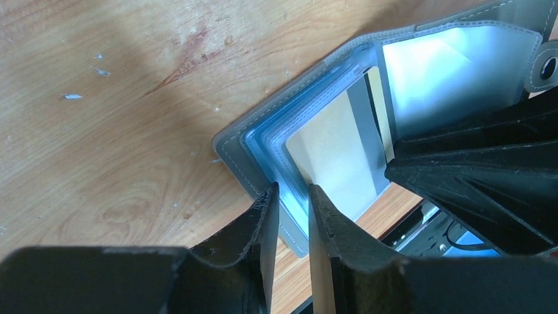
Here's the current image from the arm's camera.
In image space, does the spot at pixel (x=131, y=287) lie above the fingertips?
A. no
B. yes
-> A
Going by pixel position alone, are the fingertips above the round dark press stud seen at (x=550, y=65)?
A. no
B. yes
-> A
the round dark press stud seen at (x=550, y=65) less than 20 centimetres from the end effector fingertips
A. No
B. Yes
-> B
